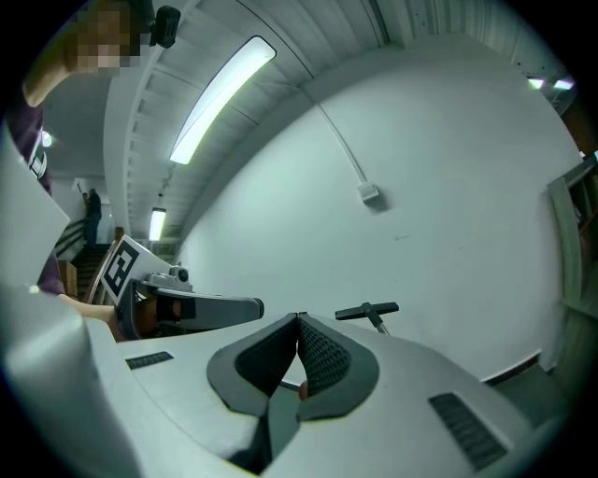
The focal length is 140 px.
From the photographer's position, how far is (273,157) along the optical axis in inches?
41.18

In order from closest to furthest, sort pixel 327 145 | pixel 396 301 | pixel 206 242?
pixel 396 301 < pixel 327 145 < pixel 206 242

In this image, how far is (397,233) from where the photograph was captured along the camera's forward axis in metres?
0.59

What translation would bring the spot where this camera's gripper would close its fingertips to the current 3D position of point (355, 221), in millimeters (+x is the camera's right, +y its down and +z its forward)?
(302, -152, 601)

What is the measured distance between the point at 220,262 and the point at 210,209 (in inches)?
29.21

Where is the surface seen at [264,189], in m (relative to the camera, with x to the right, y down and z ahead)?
(-0.280, -0.419, 1.087)

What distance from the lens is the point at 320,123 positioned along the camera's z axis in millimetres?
804

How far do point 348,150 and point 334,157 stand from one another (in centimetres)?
9.2

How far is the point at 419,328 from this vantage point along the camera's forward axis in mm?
505

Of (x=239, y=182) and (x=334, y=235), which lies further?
(x=239, y=182)

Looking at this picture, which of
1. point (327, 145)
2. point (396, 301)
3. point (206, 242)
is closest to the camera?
point (396, 301)

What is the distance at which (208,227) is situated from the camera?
66.54 inches

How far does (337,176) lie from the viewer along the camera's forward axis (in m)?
0.76

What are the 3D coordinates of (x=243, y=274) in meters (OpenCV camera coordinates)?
(-0.523, 0.322, 1.243)

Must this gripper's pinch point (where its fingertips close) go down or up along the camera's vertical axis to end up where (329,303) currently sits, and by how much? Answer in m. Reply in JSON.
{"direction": "down", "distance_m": 0.323}

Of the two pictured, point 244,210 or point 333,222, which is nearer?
point 333,222

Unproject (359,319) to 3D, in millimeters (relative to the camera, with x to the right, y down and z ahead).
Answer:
(325, 432, 674)

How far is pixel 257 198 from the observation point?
1.14m

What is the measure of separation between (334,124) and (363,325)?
122.5 cm

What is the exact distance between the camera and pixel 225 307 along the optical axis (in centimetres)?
9.7

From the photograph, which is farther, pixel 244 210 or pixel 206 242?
pixel 206 242

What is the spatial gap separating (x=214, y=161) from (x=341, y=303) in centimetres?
205.2

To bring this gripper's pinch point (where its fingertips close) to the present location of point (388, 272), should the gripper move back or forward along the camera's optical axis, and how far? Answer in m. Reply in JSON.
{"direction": "forward", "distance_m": 0.509}

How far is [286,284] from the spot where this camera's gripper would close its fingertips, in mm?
896

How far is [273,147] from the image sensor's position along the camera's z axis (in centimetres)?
105.0

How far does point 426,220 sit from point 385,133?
1.704ft

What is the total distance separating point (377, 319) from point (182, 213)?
3.20m
